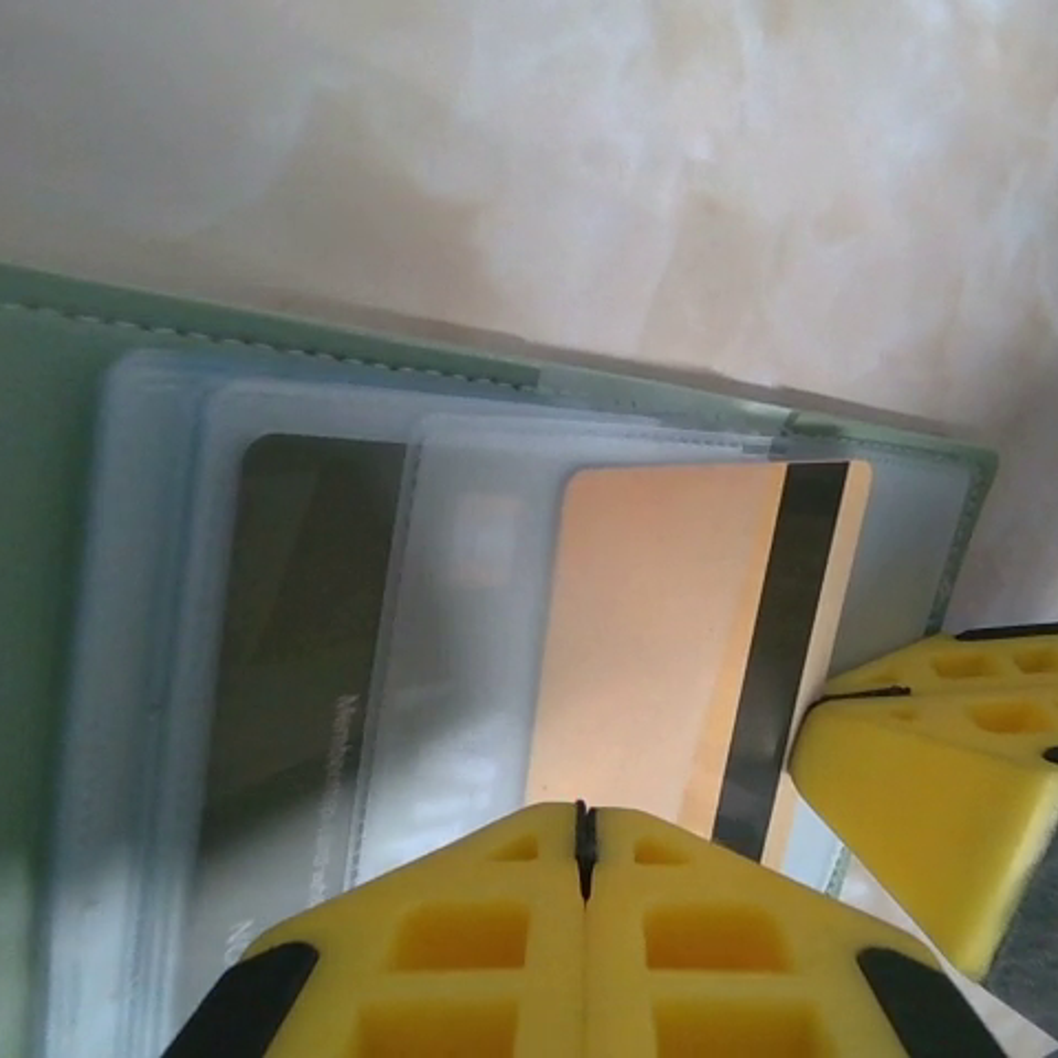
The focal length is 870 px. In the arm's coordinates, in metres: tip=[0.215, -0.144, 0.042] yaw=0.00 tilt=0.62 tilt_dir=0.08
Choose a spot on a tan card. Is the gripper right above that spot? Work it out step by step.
Tan card: pixel (662, 640)
Going straight down, the gripper lands at: (488, 751)
Gap right in the picture ~ 0.028 m
Gap up in the picture ~ 0.007 m
Picture right, in the arm's axes = (cos(yaw), sin(yaw)) = (cos(0.00), sin(0.00)) = (1.000, 0.000)
Picture up, in the arm's axes = (-sin(yaw), cos(yaw)) = (0.000, 1.000)
Move = gap right * picture right + gap up * picture up = 0.028 * (1.000, 0.000) + 0.007 * (0.000, 1.000) = (0.028, 0.007) m
New position = tip + move = (0.215, -0.144) + (0.028, 0.007) = (0.243, -0.137) m
Length of the move = sqrt(0.028**2 + 0.007**2) = 0.029 m
Lined up (within 0.02 m)? 0.029 >= 0.02, so no
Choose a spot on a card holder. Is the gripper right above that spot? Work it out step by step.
Card holder: pixel (23, 552)
Going straight down, the gripper lands at: (488, 751)
Gap right in the picture ~ -0.043 m
Gap up in the picture ~ 0.036 m
Picture right, in the arm's axes = (cos(yaw), sin(yaw)) = (cos(0.00), sin(0.00)) = (1.000, 0.000)
Picture up, in the arm's axes = (-sin(yaw), cos(yaw)) = (0.000, 1.000)
Move = gap right * picture right + gap up * picture up = -0.043 * (1.000, 0.000) + 0.036 * (0.000, 1.000) = (-0.043, 0.036) m
New position = tip + move = (0.215, -0.144) + (-0.043, 0.036) = (0.172, -0.108) m
Length of the move = sqrt((-0.043)**2 + 0.036**2) = 0.056 m
Lined up (within 0.02 m)? 0.056 >= 0.02, so no
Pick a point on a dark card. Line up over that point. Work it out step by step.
Dark card: pixel (296, 640)
Going straight down, the gripper lands at: (488, 751)
Gap right in the picture ~ -0.021 m
Gap up in the picture ~ 0.022 m
Picture right, in the arm's axes = (cos(yaw), sin(yaw)) = (cos(0.00), sin(0.00)) = (1.000, 0.000)
Picture up, in the arm's axes = (-sin(yaw), cos(yaw)) = (0.000, 1.000)
Move = gap right * picture right + gap up * picture up = -0.021 * (1.000, 0.000) + 0.022 * (0.000, 1.000) = (-0.021, 0.022) m
New position = tip + move = (0.215, -0.144) + (-0.021, 0.022) = (0.194, -0.122) m
Length of the move = sqrt((-0.021)**2 + 0.022**2) = 0.030 m
Lined up already (within 0.02 m)? 0.030 >= 0.02, so no
